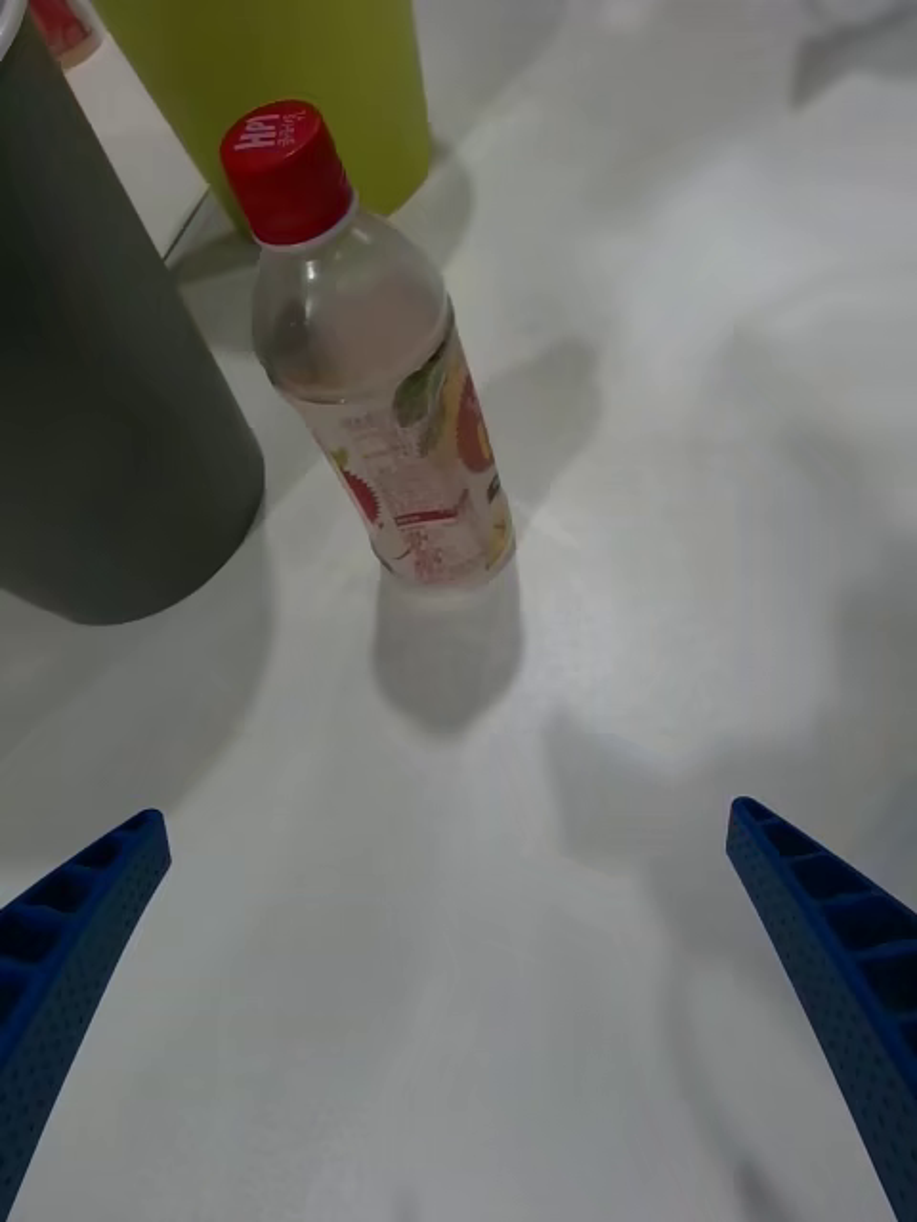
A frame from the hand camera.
Width of the bottle @ column 363, row 337 please. Use mm. Just the number. 62
What distance separates the bottle @ column 363, row 337 from the camera in mm? Just the number. 230
